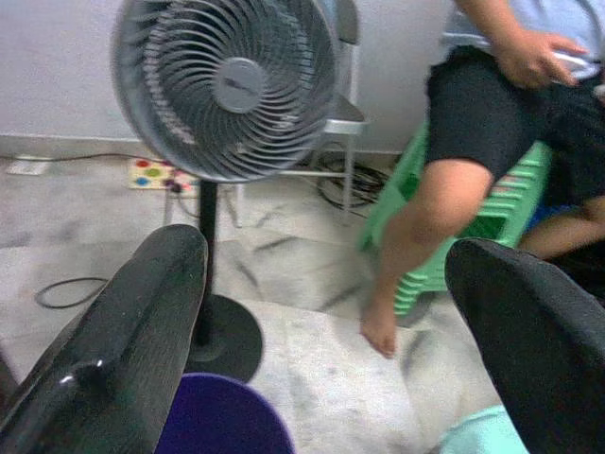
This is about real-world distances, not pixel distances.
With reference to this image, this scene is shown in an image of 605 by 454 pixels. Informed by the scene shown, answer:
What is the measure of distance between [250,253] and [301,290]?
0.198 meters

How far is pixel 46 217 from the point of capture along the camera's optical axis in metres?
1.105

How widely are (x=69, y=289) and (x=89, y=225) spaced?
0.785 feet

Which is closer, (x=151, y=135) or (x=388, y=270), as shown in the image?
(x=151, y=135)

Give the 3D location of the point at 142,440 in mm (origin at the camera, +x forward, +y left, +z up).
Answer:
(68, 29, -37)

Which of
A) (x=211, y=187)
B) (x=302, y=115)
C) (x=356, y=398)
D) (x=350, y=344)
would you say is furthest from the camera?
(x=350, y=344)

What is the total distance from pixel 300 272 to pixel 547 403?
1.108m

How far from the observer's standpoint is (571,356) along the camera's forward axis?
62mm

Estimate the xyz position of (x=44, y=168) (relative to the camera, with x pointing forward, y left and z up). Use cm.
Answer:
(126.1, 86.2, 19.8)

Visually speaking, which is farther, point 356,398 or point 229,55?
point 356,398

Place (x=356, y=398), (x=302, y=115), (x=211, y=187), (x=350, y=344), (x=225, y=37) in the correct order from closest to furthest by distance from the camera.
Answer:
(x=225, y=37)
(x=302, y=115)
(x=211, y=187)
(x=356, y=398)
(x=350, y=344)

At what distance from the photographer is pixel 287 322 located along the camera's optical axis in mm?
1026

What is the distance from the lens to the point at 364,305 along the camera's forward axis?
44.63 inches

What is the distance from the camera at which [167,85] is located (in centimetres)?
43.4

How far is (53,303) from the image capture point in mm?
912

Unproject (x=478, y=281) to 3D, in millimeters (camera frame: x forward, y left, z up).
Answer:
(90, -40, -12)

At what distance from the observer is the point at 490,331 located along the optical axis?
0.277ft

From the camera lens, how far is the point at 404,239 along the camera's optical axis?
82.3 centimetres

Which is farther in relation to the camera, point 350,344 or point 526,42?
point 350,344

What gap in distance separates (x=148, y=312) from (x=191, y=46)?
42.5cm

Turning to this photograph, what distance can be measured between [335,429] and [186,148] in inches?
27.08

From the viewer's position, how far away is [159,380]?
0.071 metres

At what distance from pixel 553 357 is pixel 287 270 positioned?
110.8 cm
